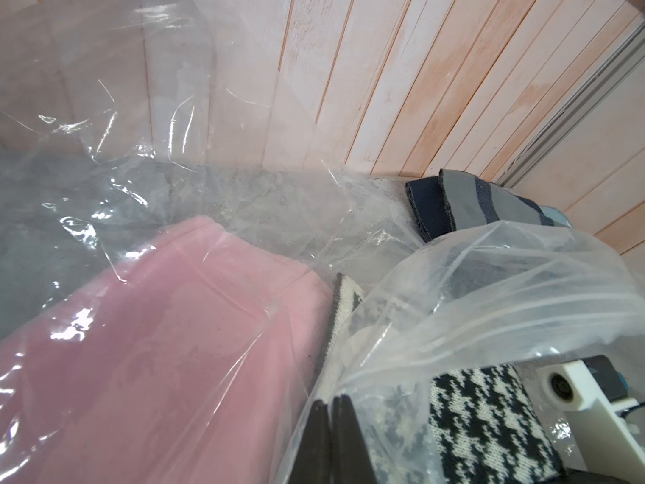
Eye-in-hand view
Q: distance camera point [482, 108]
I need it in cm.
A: about 50.0 centimetres
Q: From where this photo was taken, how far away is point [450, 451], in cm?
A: about 21.9 centimetres
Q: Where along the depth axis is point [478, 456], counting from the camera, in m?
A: about 0.221 metres
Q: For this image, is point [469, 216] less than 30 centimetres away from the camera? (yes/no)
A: no
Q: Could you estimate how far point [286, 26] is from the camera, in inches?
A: about 12.4 inches
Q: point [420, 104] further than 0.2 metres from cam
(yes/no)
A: yes
